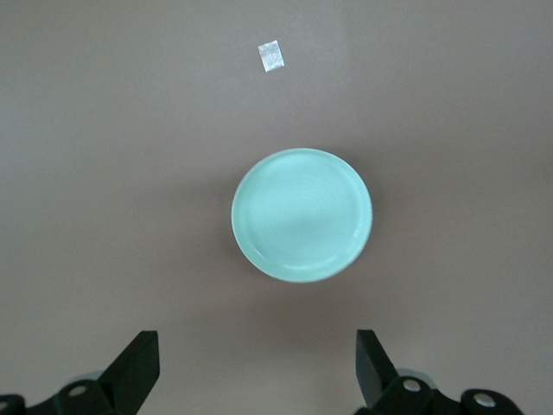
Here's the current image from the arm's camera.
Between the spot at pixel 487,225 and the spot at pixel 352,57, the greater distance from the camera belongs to the spot at pixel 487,225.
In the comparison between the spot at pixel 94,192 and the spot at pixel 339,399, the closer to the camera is the spot at pixel 94,192.
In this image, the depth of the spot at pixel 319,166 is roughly 0.43 metres.
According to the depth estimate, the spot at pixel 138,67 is 0.40 metres from the camera.
